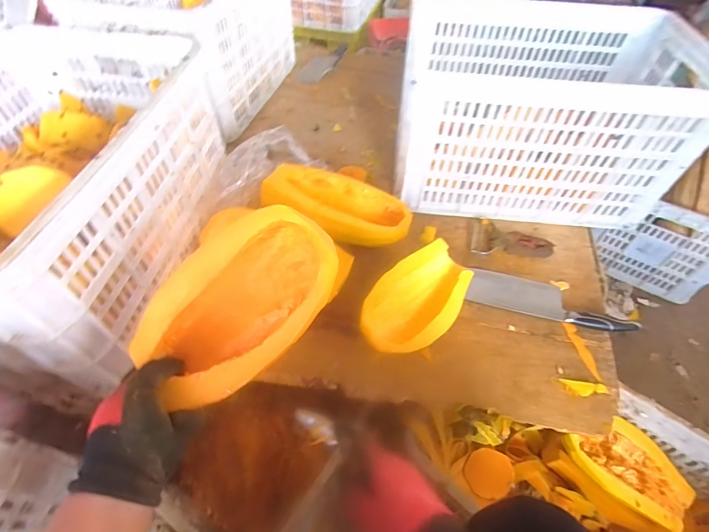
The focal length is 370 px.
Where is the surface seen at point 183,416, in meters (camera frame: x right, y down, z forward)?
(-0.173, 0.152, 0.377)

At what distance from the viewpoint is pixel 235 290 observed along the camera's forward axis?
1.378ft

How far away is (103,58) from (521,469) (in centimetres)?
106.8

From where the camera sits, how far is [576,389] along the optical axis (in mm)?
578

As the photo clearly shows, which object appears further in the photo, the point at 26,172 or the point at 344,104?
the point at 344,104

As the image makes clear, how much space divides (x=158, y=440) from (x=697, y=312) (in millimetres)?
1393

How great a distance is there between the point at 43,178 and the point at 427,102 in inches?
21.54

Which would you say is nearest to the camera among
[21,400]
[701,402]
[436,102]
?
[436,102]

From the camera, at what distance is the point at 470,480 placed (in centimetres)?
67.1

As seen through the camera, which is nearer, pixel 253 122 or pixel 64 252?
pixel 64 252

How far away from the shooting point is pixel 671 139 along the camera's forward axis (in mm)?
607

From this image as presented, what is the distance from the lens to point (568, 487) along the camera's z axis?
66.2cm

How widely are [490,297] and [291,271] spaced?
43.5 centimetres

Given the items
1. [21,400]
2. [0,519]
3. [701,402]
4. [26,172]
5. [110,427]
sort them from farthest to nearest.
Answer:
[701,402], [21,400], [26,172], [0,519], [110,427]

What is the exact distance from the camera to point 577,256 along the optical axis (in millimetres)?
723

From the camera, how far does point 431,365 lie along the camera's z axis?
1.948 ft

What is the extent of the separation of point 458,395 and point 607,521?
1.335ft

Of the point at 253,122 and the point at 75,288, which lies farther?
the point at 253,122

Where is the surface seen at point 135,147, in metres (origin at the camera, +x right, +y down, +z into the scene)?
(-0.282, -0.152, 0.478)

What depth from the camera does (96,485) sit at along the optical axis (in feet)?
1.012

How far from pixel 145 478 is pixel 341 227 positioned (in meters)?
0.422

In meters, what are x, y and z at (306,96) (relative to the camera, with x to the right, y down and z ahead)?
(-0.138, -0.492, 1.079)

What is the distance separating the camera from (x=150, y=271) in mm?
559
